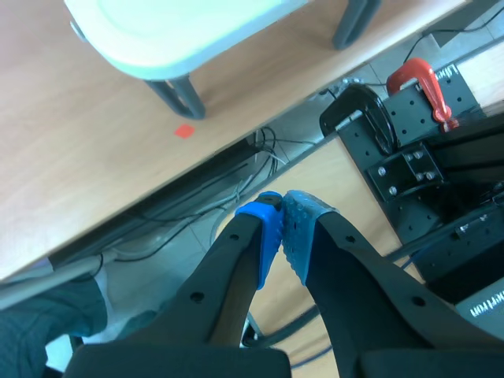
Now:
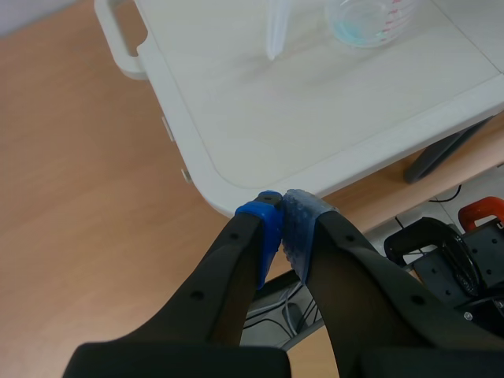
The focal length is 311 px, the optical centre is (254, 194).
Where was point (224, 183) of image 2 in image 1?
[118, 33]
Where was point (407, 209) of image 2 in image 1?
[336, 78]
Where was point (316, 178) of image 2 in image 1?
[218, 22]
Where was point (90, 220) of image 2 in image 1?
[3, 114]
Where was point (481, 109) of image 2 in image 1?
out of view
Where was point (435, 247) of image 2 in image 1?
[359, 113]
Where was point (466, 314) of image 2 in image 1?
[380, 170]
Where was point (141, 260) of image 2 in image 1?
[70, 151]
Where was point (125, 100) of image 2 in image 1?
out of view
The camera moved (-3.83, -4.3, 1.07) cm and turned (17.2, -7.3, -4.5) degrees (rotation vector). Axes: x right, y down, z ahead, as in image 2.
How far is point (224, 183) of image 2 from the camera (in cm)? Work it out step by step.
Same point in image 1: (118, 33)
Lens distortion: small
Corrected for the turn = (118, 33) rotated by (-17.2, 7.3, 4.5) degrees = (182, 135)
Shift in y = 135 − 183 = -48 px
Pixels from centre = 135 − 194 = -59 px
Depth = (focal length × move down − pixels from centre × move ahead) / shift = (311 × (-4.3) − (-59) × 1.07) / (-48) = (-1337.3 − (-63.13)) / (-48) = -1274.17 / (-48) = 26.5 cm
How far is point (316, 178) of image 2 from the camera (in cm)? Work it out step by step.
Same point in image 1: (218, 22)
Lens distortion: small
Corrected for the turn = (218, 22) rotated by (-17.2, 7.3, 4.5) degrees = (268, 129)
Shift in y = 129 − 178 = -49 px
Pixels from centre = 129 − 194 = -65 px
Depth = (focal length × move down − pixels from centre × move ahead) / shift = (311 × (-4.3) − (-65) × 1.07) / (-49) = (-1337.3 − (-69.55)) / (-49) = -1267.75 / (-49) = 25.9 cm
